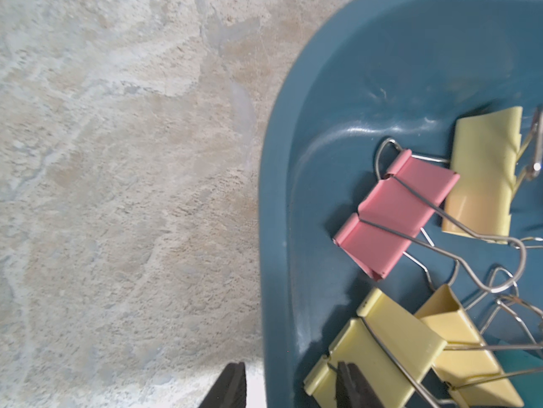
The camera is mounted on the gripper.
**Question:** A hand sweeping in sideways from the right side of the frame would come level with which one first, the pink clip at <392, 206> or the yellow binder clip at <487, 149>?
(a) the pink clip
(b) the yellow binder clip
**Answer:** (b)

**Question:** Interpolating halfway from the pink clip at <392, 206> toward the yellow binder clip at <487, 149>, is the new point to the right or left of where you started?
(a) right
(b) left
**Answer:** (a)

